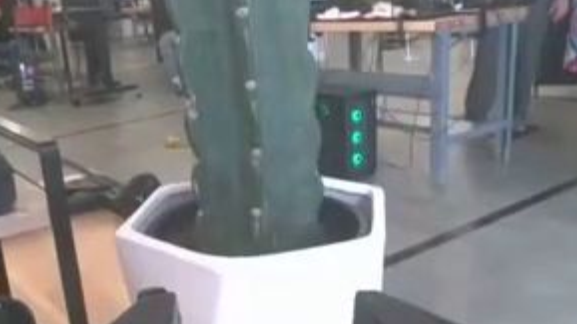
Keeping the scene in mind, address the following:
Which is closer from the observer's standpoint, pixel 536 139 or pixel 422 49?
pixel 422 49

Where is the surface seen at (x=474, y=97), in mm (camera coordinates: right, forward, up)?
(980, 3669, 337)

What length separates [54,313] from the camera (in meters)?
0.57

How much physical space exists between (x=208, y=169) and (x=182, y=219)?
0.05 m

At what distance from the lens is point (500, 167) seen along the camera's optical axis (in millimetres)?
3894

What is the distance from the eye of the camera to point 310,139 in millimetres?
332

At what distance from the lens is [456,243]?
2.84m

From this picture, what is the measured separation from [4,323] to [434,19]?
9.860 ft

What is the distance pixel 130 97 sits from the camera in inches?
185.41

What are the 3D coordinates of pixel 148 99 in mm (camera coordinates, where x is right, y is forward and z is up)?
(-1023, 4698, 453)

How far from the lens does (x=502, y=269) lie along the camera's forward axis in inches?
101.46

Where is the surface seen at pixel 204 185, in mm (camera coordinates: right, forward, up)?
(-42, 321, -12)

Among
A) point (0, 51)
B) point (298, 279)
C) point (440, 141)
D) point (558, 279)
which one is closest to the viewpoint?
point (298, 279)

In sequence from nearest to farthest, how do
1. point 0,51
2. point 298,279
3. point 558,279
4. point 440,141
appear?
point 298,279 < point 558,279 < point 440,141 < point 0,51

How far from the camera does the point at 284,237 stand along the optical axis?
327 mm

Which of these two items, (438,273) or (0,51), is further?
(0,51)

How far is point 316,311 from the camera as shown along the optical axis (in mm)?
299

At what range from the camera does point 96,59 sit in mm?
4594

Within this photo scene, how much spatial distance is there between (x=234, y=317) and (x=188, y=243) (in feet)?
0.23

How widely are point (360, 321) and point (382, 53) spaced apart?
11.996 ft

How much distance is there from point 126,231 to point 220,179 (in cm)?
5.5

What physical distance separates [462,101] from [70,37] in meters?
2.64

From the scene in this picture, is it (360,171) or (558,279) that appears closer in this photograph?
(558,279)
